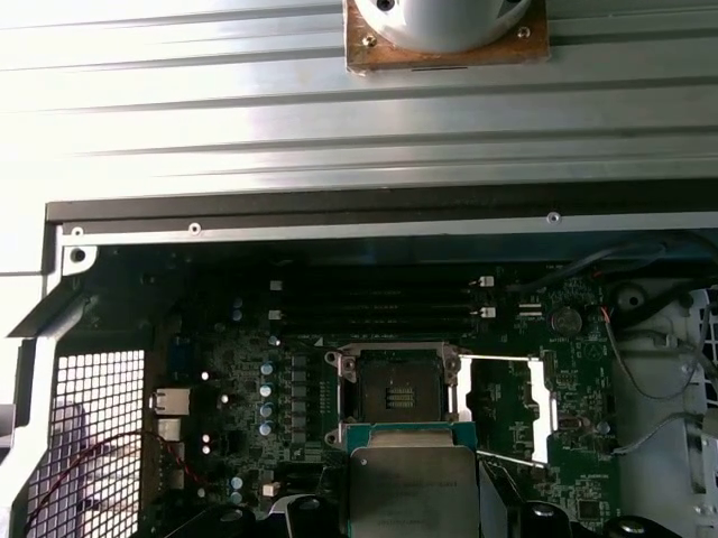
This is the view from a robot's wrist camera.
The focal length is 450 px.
> Between the open socket at <395, 392> and the cpu at <410, 493>, what's closest to the camera?
cpu
> Can you tell how far the point at <679, 319> is from the camera? I need it in cm. Digits only.
31.4
> Identify whichever of the point at <441, 343> and the point at <121, 204> lies farther from the camera.
point at <441, 343>
> I'm checking: the point at <471, 157> further than 10 cm from the camera?
Yes
> Say the depth of the point at <164, 188>. I need it in cm. Digits only.
35.5
> Give me the range from the camera to the point at <240, 441>. I need it in cm. Digits only.
31.1
